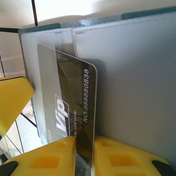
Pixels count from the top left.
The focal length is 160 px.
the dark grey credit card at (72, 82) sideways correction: Left 6 mm.
